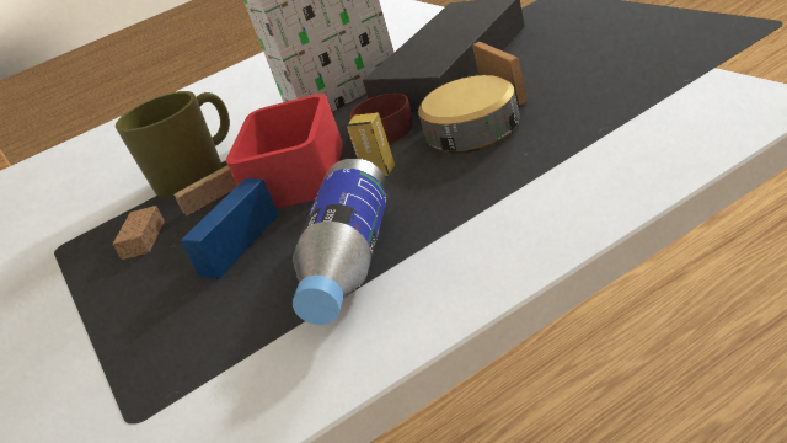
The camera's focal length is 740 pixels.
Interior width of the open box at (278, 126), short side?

0.068m

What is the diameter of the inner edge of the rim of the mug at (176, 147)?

0.072m

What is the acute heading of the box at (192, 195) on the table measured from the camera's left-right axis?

35°

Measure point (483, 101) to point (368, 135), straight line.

0.101m

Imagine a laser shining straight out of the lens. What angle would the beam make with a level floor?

31°

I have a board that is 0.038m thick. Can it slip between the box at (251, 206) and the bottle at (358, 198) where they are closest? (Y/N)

Y

